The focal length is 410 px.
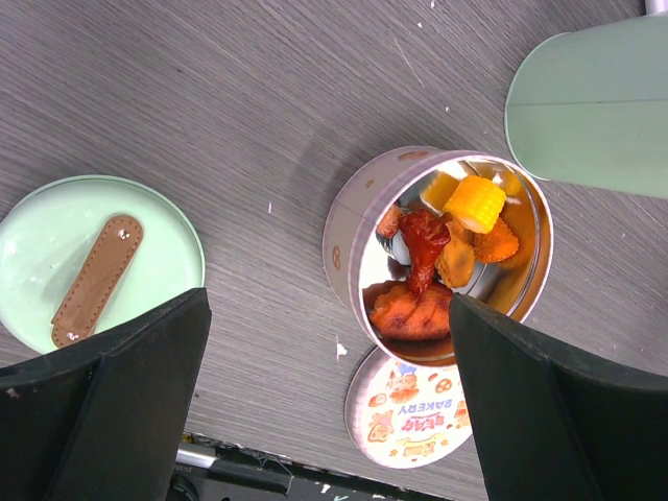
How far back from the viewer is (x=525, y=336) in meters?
0.099

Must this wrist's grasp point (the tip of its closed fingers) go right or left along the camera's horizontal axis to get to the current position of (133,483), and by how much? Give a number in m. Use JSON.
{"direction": "left", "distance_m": 0.044}

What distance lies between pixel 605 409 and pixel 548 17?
305 mm

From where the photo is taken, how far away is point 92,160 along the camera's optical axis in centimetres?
21.8

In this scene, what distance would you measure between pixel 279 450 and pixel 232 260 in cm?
16.1

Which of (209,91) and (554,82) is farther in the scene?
(554,82)

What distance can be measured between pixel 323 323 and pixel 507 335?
20.2cm

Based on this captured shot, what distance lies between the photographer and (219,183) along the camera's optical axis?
24.3 centimetres

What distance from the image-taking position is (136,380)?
0.093 m

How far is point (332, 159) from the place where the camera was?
0.260m

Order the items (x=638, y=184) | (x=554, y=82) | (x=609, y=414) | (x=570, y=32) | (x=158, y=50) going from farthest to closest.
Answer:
1. (x=570, y=32)
2. (x=554, y=82)
3. (x=638, y=184)
4. (x=158, y=50)
5. (x=609, y=414)

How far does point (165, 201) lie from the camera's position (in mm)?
229

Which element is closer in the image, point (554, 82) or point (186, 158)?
point (186, 158)

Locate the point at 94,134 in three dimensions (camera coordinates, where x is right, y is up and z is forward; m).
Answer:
(-0.128, 0.063, 0.215)

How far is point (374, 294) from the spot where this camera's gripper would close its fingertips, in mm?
138

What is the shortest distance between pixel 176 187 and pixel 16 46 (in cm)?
9.7

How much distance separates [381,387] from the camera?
0.310 m

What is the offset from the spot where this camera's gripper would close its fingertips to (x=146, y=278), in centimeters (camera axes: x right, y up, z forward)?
(-10.0, 0.3, 7.3)

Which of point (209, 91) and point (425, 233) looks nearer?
point (209, 91)

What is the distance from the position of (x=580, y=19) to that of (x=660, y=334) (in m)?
0.339

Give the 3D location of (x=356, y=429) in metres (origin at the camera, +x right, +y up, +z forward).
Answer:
(0.017, -0.138, 0.316)

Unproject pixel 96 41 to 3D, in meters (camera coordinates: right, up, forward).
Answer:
(-0.120, 0.107, 0.204)

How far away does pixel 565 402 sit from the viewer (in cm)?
7.6

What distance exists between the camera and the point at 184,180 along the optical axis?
23.6 cm

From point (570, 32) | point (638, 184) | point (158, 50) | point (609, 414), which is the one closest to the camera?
point (609, 414)

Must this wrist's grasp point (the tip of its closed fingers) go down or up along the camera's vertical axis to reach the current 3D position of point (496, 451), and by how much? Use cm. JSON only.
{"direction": "down", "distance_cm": 3.6}

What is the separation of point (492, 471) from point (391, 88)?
22.2 centimetres
